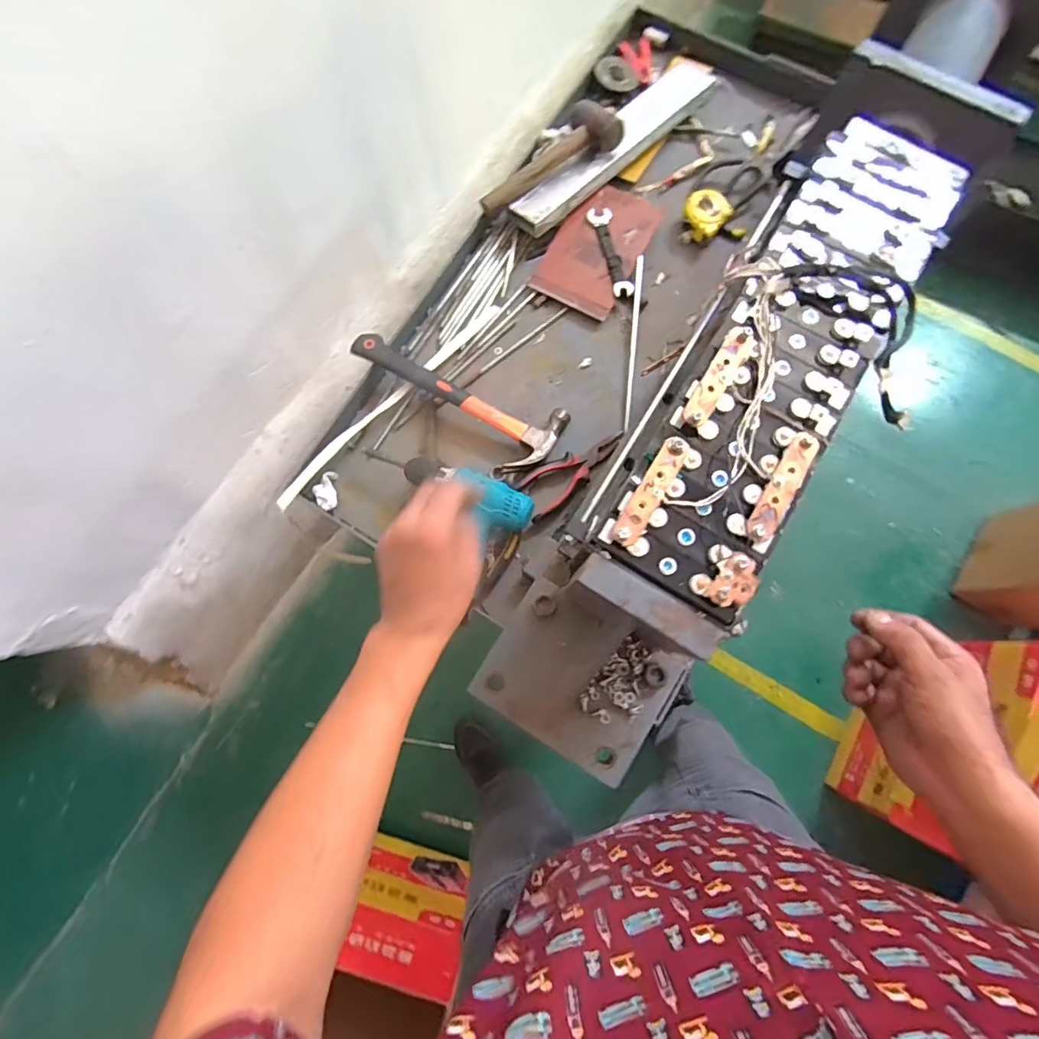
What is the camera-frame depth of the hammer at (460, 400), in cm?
77.2
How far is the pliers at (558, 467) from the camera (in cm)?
75.7
